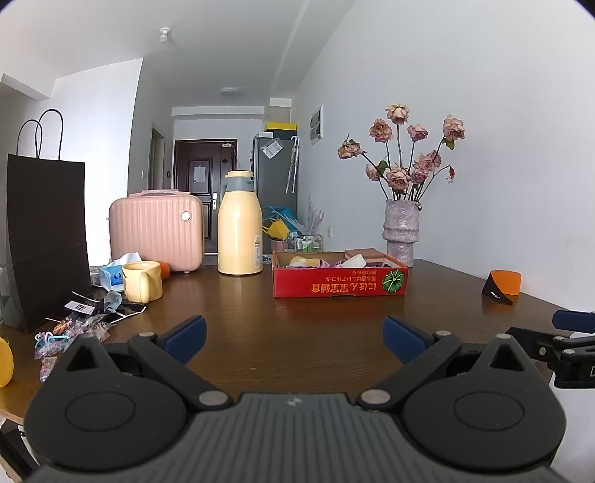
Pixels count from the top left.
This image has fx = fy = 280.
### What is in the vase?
Pink flowers are in the vase.

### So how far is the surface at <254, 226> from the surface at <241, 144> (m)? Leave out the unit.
4.408

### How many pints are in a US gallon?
Eight pints.

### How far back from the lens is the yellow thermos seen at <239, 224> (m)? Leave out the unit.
0.784

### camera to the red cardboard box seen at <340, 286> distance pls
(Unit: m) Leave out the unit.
0.612

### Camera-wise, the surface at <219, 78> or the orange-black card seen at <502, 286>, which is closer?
orange-black card seen at <502, 286>

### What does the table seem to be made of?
It seems to be made of wood.

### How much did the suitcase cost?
Can't tell from the photo.

